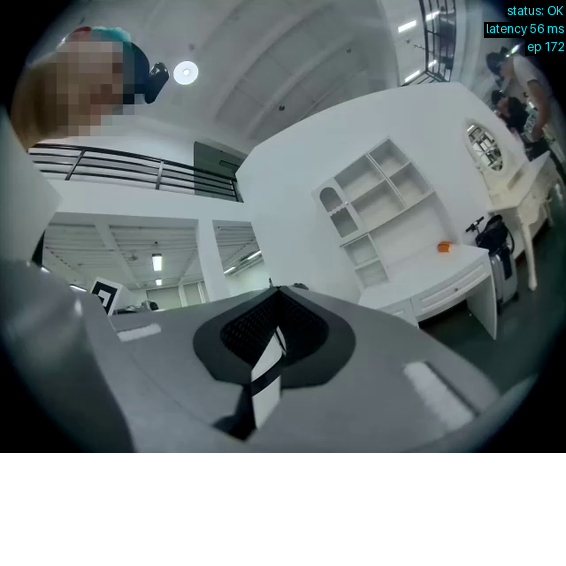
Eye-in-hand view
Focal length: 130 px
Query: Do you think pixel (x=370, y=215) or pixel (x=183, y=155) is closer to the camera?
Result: pixel (x=370, y=215)
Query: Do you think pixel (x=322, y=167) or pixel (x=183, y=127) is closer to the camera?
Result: That would be pixel (x=322, y=167).
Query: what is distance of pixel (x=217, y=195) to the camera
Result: I'd say 2.41 metres.
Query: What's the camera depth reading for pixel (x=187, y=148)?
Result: Close to 2.65 metres.
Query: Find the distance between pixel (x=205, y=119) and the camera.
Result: It's roughly 2.95 metres from the lens.
